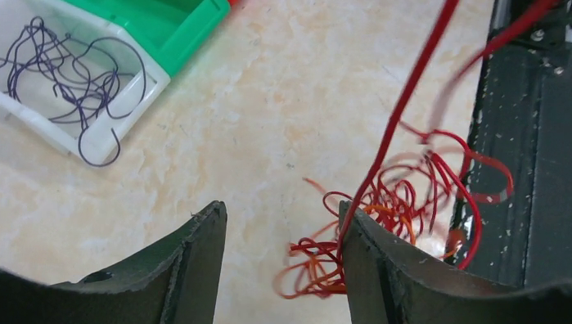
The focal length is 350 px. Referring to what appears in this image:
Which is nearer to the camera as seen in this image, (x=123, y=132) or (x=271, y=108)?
(x=123, y=132)

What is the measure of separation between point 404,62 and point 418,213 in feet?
0.620

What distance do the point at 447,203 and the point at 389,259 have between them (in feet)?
0.978

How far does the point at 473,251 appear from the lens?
32.7 cm

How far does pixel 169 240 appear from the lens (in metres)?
0.101

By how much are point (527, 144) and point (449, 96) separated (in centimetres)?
9.5

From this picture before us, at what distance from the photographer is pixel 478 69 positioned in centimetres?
42.5

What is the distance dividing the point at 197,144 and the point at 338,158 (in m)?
0.148

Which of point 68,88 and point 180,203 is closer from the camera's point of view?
point 180,203

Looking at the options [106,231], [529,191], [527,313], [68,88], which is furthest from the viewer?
[68,88]

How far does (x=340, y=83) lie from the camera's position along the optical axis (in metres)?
0.411

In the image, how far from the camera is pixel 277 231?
0.334 metres

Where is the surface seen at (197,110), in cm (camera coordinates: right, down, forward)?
(-9.8, -5.7, 39.0)

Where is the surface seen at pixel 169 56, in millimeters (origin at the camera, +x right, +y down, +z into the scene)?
(-123, -112, 371)

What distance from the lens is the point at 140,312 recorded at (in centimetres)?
6.0

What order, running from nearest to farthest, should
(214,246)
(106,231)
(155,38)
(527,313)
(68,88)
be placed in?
(527,313)
(214,246)
(106,231)
(68,88)
(155,38)

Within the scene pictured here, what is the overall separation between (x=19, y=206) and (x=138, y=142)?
4.98 inches

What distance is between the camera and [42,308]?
1.59 inches

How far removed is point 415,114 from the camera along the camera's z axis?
0.395 meters

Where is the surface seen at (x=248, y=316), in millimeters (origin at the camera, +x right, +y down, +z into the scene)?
(-32, 132, 300)

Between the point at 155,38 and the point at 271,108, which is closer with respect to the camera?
the point at 271,108

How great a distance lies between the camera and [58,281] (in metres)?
0.308

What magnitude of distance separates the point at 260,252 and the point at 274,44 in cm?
25.2
